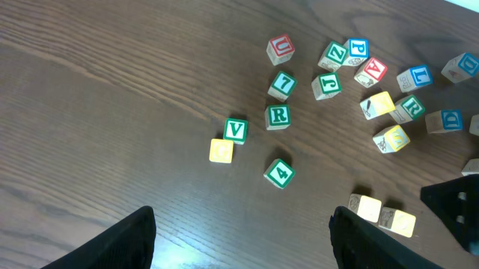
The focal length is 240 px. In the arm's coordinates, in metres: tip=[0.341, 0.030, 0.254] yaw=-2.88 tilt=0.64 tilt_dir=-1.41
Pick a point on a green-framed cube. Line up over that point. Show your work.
Green-framed cube: at (235, 133)
Going straight down, the gripper lands at: (226, 190)
Offset right in the image: about 0.011 m
Offset up in the image: about 0.078 m
Image right, in the arm's axes = (cos(yaw), sin(yaw)) = (cos(-2.88), sin(-2.88)) = (-0.966, -0.259)
Image up, in the arm's axes = (-sin(yaw), cos(yaw)) = (0.259, -0.966)
Move = offset right * image right + offset up * image up = 0.011 * (-0.966, -0.259) + 0.078 * (0.259, -0.966) = (0.010, -0.078) m
Target = tip + move = (0.341, 0.030) + (0.010, -0.078) = (0.351, -0.048) m
Distance to move = sqrt(0.010^2 + (-0.078)^2) = 0.079 m
Lined up before the move (within 0.02 m)? 0.079 >= 0.02, so no
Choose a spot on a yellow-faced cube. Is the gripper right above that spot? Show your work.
Yellow-faced cube: at (221, 146)
Going straight down, the gripper lands at: (226, 190)
Offset right in the image: about -0.008 m
Offset up in the image: about 0.060 m
Image right, in the arm's axes = (cos(yaw), sin(yaw)) = (cos(-2.88), sin(-2.88)) = (-0.966, -0.259)
Image up, in the arm's axes = (-sin(yaw), cos(yaw)) = (0.259, -0.966)
Move = offset right * image right + offset up * image up = -0.008 * (-0.966, -0.259) + 0.060 * (0.259, -0.966) = (0.023, -0.056) m
Target = tip + move = (0.341, 0.030) + (0.023, -0.056) = (0.364, -0.026) m
Distance to move = sqrt(0.023^2 + (-0.056)^2) = 0.061 m
Lined up (within 0.02 m)? 0.061 >= 0.02, so no
